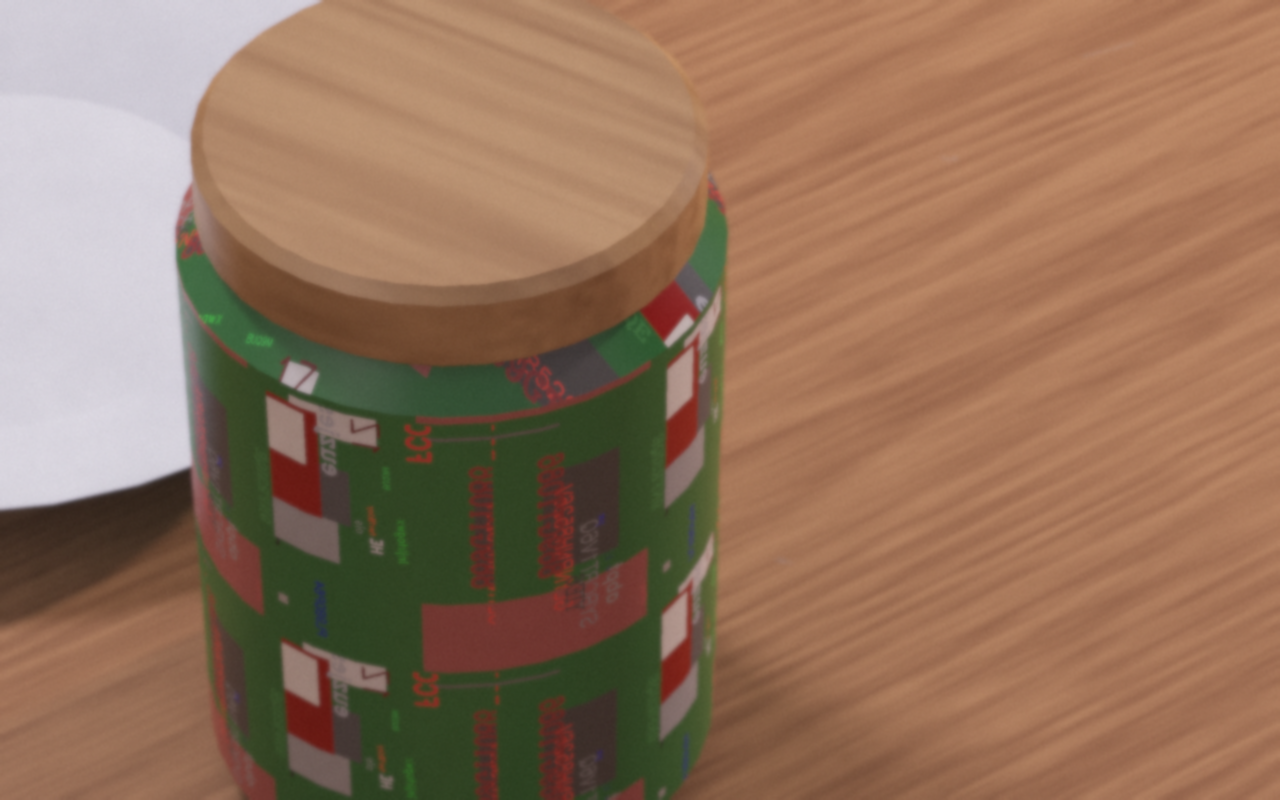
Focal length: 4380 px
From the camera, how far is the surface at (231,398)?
around 0.635m

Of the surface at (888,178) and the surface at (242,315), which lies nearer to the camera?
the surface at (242,315)

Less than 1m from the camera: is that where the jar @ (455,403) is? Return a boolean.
true

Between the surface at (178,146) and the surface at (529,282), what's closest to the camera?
the surface at (529,282)

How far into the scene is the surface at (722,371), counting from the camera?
around 0.660m

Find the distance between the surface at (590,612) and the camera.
around 0.652m

